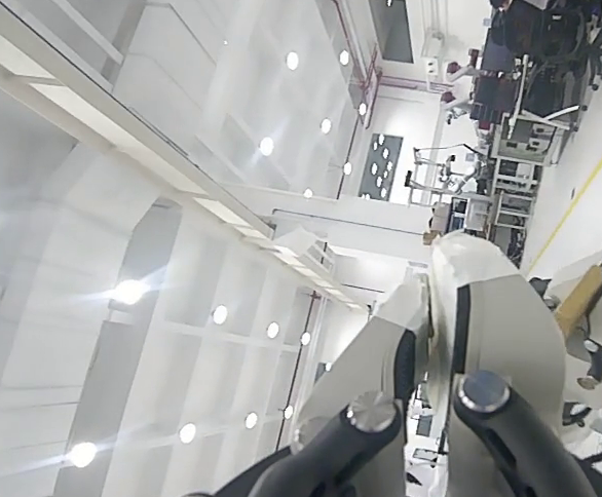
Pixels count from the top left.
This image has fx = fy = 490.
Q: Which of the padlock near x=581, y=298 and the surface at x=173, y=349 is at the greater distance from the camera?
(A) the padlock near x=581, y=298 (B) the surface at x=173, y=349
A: (B) the surface at x=173, y=349
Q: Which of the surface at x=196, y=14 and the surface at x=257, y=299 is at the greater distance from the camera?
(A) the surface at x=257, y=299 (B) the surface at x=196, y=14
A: (A) the surface at x=257, y=299
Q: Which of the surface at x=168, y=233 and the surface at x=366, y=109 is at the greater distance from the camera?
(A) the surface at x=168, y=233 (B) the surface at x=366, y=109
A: (B) the surface at x=366, y=109
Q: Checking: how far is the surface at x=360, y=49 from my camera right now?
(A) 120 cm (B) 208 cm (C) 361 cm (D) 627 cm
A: (D) 627 cm
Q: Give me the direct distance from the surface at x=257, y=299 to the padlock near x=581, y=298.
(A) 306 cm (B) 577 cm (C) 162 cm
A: (B) 577 cm
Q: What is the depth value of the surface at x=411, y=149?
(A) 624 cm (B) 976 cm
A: (A) 624 cm
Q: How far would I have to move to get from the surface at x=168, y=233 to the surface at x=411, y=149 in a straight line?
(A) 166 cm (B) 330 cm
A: (B) 330 cm
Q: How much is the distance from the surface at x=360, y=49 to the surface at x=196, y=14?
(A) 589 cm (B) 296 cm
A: (B) 296 cm
